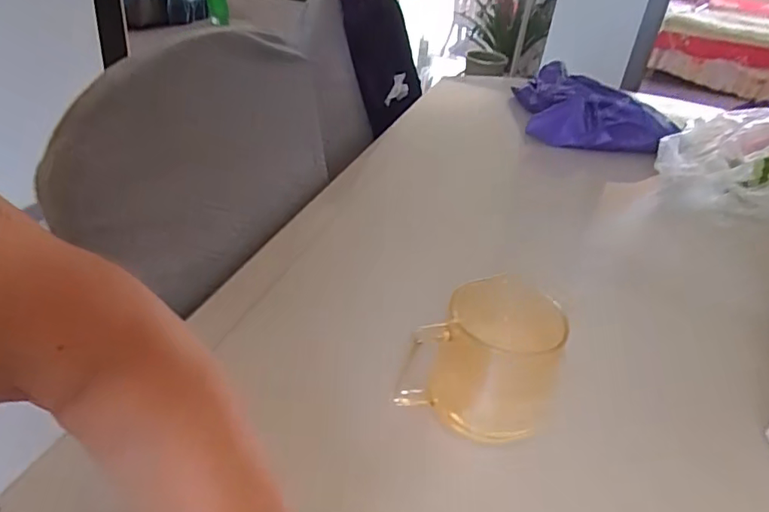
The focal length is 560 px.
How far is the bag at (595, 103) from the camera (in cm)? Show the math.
Endpoints: (513, 87), (655, 152)
Actual size ≈ 27.1 cm
Apparent size = √((655 - 513)² + (152 - 87)²) = 156 px
Distance from the camera = focal length × actual size / apparent size = 560 × 27.1 / 156 = 97.3 cm
